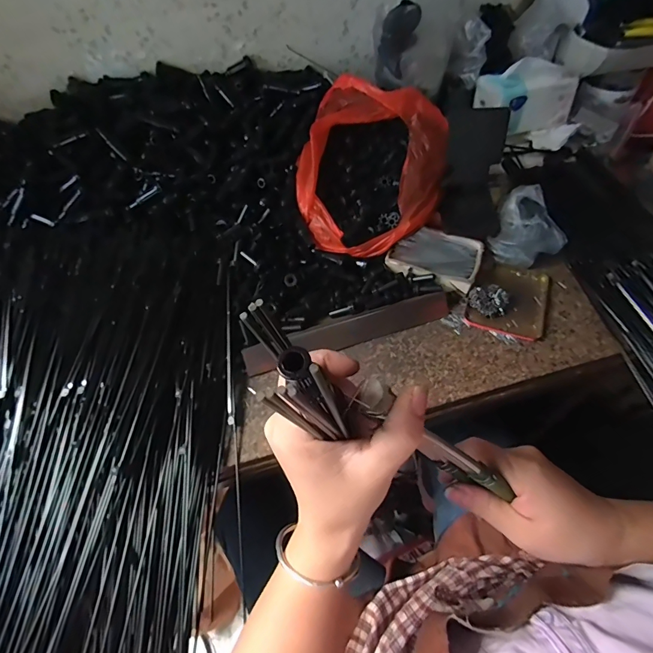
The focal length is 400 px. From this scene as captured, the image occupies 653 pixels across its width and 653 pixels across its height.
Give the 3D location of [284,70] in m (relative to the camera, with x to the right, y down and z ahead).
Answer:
(-0.078, -0.479, 0.750)

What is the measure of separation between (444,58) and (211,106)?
412 mm

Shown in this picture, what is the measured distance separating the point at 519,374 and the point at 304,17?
0.688m

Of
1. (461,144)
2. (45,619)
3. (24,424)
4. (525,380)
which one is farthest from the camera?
(461,144)

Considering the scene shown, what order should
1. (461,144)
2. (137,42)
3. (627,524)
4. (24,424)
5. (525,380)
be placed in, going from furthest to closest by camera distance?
1. (137,42)
2. (461,144)
3. (525,380)
4. (24,424)
5. (627,524)

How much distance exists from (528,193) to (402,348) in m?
0.315

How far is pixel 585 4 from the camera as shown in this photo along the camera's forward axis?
2.254ft

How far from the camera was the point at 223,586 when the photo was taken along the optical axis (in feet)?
1.356

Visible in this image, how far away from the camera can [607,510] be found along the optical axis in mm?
266

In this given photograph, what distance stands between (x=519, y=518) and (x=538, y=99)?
2.318ft

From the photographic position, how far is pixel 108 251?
0.554 meters

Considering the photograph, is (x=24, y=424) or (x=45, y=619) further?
(x=24, y=424)

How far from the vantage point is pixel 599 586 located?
0.830 feet

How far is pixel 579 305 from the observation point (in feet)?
1.826

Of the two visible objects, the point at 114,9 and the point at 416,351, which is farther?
the point at 114,9

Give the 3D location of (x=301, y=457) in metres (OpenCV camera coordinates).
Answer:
(-0.013, 0.070, 0.214)

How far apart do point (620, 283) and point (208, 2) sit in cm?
75.3

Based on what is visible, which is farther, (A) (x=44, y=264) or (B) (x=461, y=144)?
(B) (x=461, y=144)

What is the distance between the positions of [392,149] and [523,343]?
348 millimetres

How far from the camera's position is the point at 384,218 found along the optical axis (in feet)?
1.969

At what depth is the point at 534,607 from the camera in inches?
10.01

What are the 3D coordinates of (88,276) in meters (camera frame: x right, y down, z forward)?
(-0.307, -0.065, 0.518)

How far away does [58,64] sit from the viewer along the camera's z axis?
658mm
